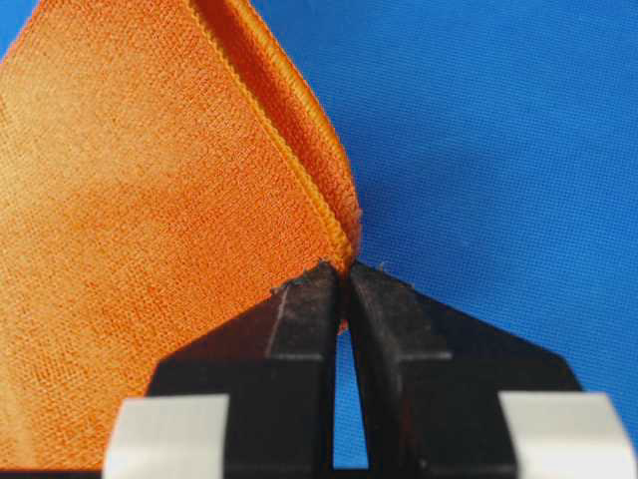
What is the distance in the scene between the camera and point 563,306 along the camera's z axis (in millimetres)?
245

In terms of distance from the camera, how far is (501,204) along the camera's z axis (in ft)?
0.838

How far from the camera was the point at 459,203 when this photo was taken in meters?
0.256

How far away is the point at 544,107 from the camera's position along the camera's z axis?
26.5 centimetres

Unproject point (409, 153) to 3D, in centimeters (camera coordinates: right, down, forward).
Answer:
(3.8, -3.8, 26.1)

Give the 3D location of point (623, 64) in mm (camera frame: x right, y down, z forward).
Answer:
(128, -77, 269)

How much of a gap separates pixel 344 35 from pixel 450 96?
0.052 metres

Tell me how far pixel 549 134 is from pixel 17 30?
0.225m

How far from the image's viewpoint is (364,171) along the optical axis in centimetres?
25.9

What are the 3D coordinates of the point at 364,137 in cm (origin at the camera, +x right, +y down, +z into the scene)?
(2.0, -4.5, 26.2)

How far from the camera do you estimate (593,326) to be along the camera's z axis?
0.797 feet

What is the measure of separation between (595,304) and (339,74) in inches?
5.36

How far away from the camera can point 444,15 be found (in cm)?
27.6

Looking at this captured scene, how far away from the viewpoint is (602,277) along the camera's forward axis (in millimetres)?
247

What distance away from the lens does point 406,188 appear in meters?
0.257

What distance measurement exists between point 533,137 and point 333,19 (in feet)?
0.318

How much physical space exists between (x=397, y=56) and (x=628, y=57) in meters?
0.096

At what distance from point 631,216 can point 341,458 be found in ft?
0.478
